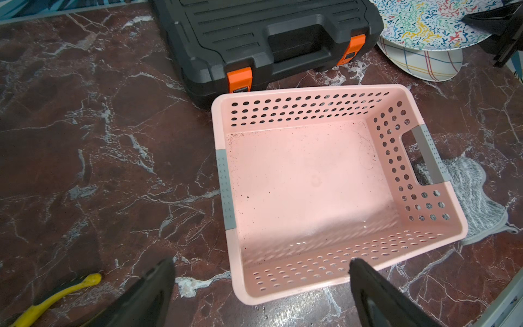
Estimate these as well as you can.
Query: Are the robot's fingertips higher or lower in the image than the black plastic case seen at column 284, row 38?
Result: The robot's fingertips are lower in the image.
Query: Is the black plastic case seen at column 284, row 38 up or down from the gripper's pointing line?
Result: To aim directly at the black plastic case seen at column 284, row 38, the end effector must shift, in its own frame, up.
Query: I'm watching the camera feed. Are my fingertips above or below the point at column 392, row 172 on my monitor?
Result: In the image, the fingertips are below the point at column 392, row 172.
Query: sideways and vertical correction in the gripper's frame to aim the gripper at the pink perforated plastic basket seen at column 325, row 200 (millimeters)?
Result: It's 103 mm to the right and 93 mm down in the gripper's frame.
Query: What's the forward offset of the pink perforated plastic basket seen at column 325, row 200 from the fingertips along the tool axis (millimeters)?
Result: 172 mm ahead.
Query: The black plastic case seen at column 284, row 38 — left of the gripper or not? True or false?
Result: False.
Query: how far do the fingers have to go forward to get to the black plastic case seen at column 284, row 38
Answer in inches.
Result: 11.2 in along the approach axis.
